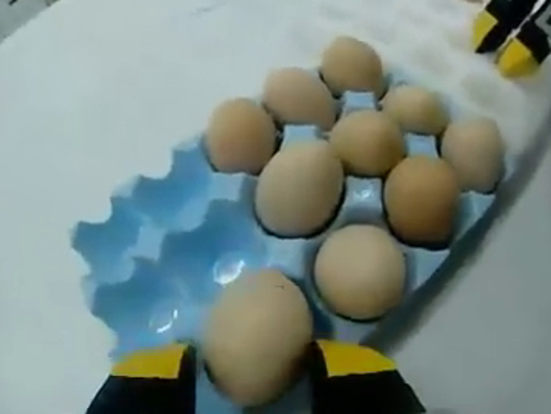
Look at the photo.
<question>Any idea how far pixel (440, 367) is from pixel (255, 173)?
a: 14.7 cm b: 6.8 cm c: 31.8 cm</question>
<answer>a: 14.7 cm</answer>
<question>Any idea how far pixel (220, 194) is from pixel (429, 92)?
a: 24.9 cm b: 44.7 cm c: 13.9 cm</question>
<answer>c: 13.9 cm</answer>
<question>Any idea how far pixel (382, 138) is from pixel (281, 6)?
a: 27.9 cm b: 13.8 cm</question>
<answer>a: 27.9 cm</answer>
<question>Could you estimate how far pixel (281, 6) is from the camera?
a: 59.2 cm b: 33.6 cm</question>
<answer>b: 33.6 cm</answer>
<question>What is the depth value of pixel (440, 367)?
a: 29.8 cm b: 13.9 cm c: 63.8 cm</question>
<answer>b: 13.9 cm</answer>
<question>the camera and pixel (382, 138) more than 7.7 cm apart?
a: No b: Yes</question>
<answer>b: Yes</answer>
<question>I need to know if pixel (220, 194) is closer than 20 cm to the camera.
a: Yes b: No</question>
<answer>a: Yes</answer>
<question>what depth is pixel (344, 64) at
a: 35.9 cm b: 19.0 cm c: 10.0 cm</question>
<answer>b: 19.0 cm</answer>
